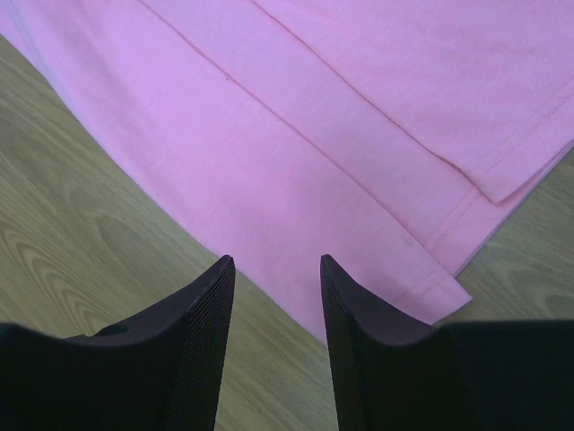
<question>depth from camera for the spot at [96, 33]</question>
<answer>roughly 26.7 cm</answer>
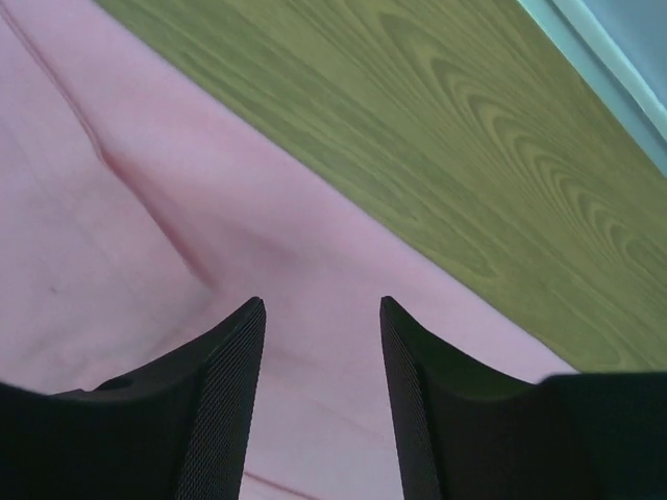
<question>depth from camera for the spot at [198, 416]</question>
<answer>roughly 7.9 cm</answer>
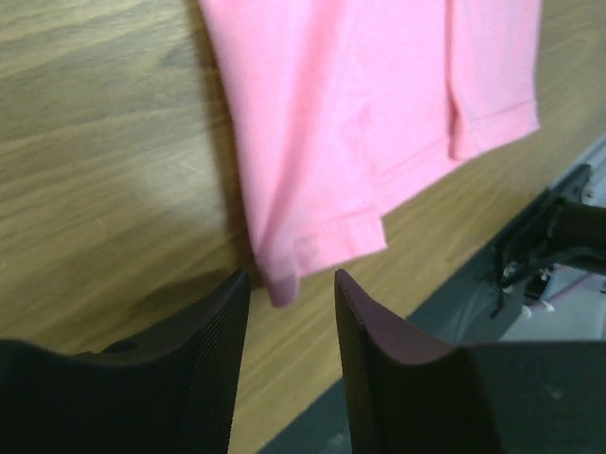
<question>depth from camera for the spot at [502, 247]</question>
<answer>roughly 32.1 cm</answer>
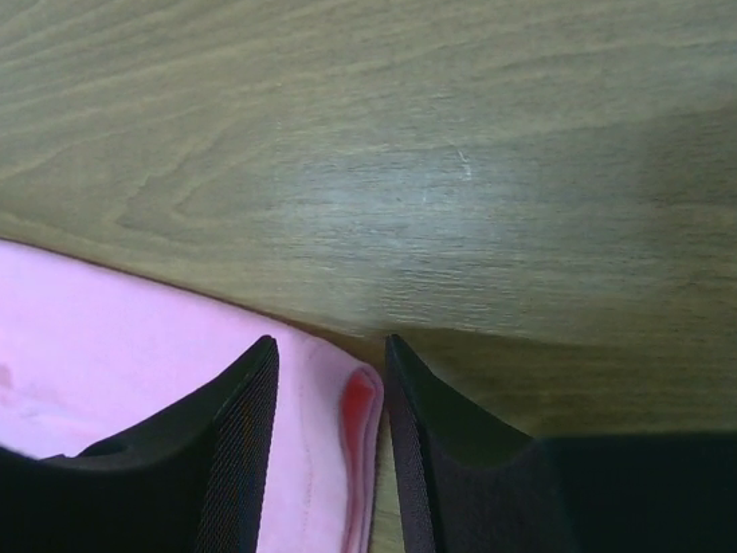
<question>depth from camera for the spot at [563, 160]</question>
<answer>roughly 13.1 cm</answer>
